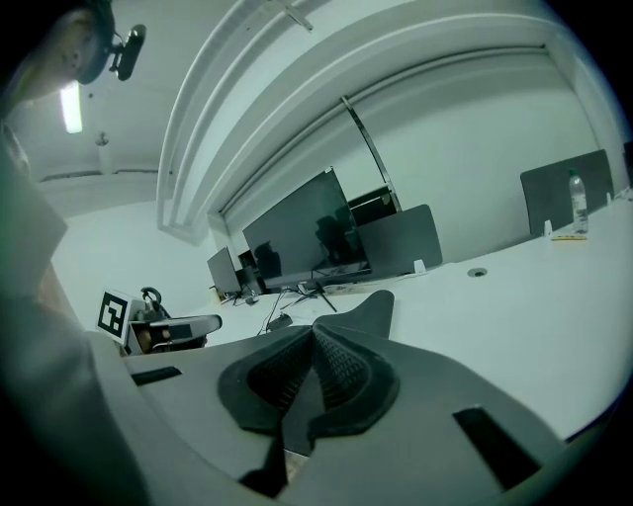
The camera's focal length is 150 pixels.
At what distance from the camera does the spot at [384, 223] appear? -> 554mm.
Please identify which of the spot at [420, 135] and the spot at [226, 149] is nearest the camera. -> The spot at [420, 135].
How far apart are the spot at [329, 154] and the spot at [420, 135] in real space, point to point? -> 557mm.
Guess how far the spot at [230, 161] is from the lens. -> 1172mm.
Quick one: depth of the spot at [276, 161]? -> 1123mm.
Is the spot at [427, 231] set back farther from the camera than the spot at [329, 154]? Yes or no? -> No.
